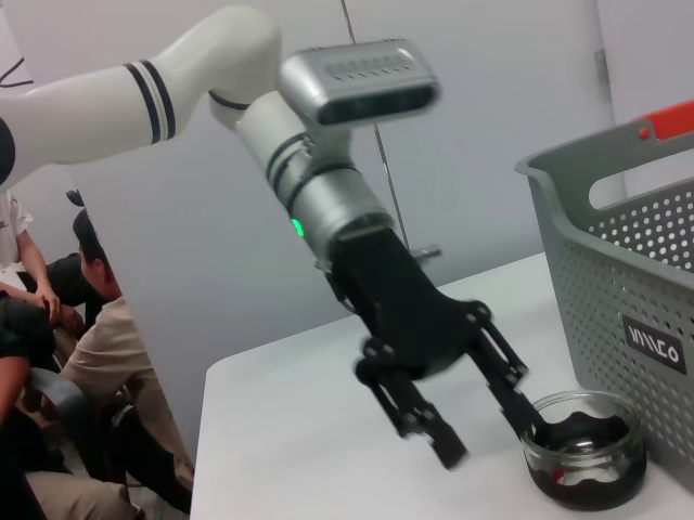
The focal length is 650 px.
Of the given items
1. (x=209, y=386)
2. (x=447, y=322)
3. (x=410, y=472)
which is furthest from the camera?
(x=209, y=386)

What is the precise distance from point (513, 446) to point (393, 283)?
6.98 inches

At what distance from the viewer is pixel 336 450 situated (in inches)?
22.26

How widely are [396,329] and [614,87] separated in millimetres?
577

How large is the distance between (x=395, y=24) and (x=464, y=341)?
1.740ft

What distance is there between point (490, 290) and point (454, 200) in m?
0.163

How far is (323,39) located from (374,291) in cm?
50.1

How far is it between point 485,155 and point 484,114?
5.4 centimetres

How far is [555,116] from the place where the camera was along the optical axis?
0.864 metres

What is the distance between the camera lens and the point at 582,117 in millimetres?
864

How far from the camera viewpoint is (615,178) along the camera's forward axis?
901 millimetres

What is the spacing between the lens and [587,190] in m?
0.548

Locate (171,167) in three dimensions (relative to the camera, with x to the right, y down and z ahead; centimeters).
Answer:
(-23.5, -12.4, 85.4)

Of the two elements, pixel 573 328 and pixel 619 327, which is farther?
pixel 573 328

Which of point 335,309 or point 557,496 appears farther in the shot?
point 335,309

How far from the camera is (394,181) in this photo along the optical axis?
2.890 ft

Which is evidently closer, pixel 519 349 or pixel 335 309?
pixel 519 349

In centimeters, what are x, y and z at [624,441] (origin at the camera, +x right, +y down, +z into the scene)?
(16.5, 10.9, 40.5)

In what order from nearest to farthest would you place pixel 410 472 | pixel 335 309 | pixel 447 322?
pixel 447 322
pixel 410 472
pixel 335 309

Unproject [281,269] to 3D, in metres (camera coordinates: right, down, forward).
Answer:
(-0.099, 0.009, 0.903)

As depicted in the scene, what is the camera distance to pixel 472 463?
49.9 centimetres

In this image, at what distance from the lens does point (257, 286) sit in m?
0.906

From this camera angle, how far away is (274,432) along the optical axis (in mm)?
622
